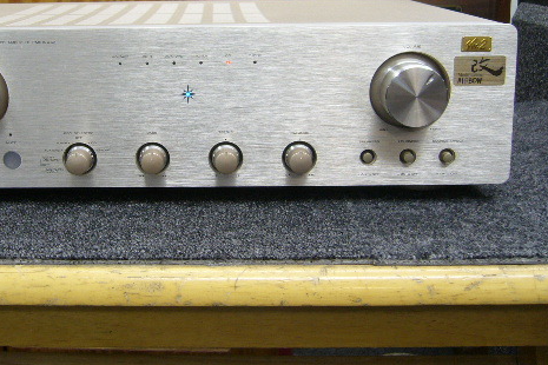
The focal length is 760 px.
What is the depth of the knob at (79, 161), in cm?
52.4
